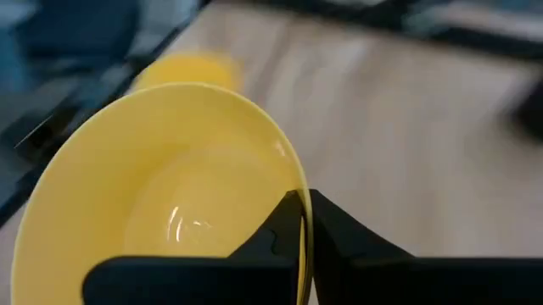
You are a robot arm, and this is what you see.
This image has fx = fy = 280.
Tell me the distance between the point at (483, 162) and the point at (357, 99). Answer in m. 0.172
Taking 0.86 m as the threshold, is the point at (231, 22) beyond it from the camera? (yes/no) No
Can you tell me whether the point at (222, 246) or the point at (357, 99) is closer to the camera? point at (222, 246)
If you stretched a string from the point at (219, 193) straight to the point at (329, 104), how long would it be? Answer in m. 0.267
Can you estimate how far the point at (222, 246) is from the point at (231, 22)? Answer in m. 0.447
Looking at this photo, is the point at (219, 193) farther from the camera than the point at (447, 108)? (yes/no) No
